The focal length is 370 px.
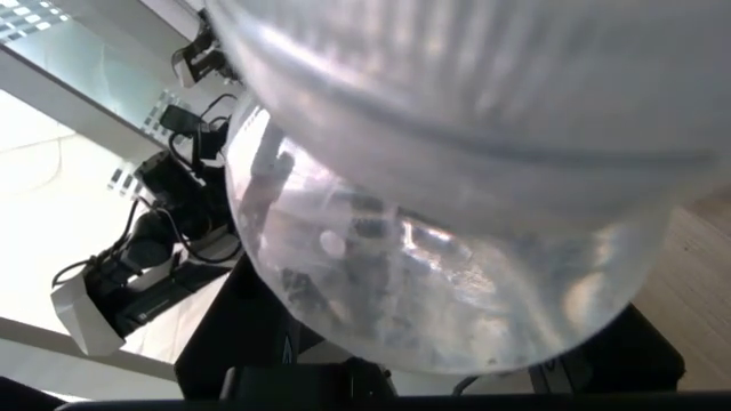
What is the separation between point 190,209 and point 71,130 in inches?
73.51

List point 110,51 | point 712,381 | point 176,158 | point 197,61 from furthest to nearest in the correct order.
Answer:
point 110,51
point 197,61
point 176,158
point 712,381

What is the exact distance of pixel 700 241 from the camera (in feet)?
1.186

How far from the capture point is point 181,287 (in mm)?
519

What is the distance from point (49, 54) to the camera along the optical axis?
189.1cm

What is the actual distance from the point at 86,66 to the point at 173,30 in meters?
0.531

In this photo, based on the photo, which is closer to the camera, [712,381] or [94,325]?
[712,381]

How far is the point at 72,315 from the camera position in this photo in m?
0.499

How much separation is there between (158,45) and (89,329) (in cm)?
232.0

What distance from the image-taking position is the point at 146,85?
7.819 ft

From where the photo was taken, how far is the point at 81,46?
209.7 cm

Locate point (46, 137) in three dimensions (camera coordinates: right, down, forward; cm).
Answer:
(-147.5, -30.9, 170.4)

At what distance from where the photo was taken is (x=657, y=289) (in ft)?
1.188

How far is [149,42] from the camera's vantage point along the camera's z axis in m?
2.281

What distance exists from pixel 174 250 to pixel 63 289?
15.9cm

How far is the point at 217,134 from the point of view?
0.498 meters

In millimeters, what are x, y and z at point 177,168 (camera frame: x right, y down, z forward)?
(-240, -46, 473)

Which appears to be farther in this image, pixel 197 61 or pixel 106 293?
pixel 197 61

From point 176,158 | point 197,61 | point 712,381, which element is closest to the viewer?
point 712,381

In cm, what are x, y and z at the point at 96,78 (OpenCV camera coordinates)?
(-151.5, -71.2, 207.9)

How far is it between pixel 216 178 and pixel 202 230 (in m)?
0.071

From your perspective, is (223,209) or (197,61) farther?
(197,61)

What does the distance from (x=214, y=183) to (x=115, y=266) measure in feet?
0.568
